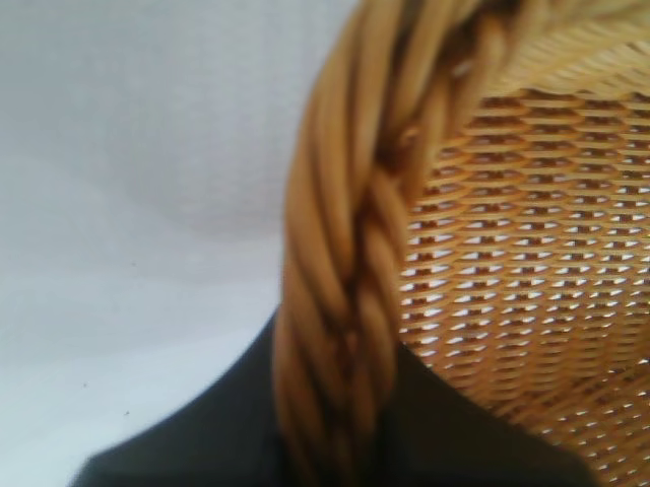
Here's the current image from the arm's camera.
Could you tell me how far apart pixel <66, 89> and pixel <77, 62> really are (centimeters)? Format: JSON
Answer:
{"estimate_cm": 1.0}
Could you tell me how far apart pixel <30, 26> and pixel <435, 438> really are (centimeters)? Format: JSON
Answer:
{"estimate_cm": 17.8}
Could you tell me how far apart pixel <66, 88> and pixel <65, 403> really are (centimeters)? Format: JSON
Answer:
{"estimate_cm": 12.7}
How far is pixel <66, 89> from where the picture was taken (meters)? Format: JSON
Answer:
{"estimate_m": 0.180}
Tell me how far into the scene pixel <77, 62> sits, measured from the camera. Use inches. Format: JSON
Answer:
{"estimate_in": 7.0}
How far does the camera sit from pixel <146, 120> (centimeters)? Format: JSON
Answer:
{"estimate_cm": 19.2}
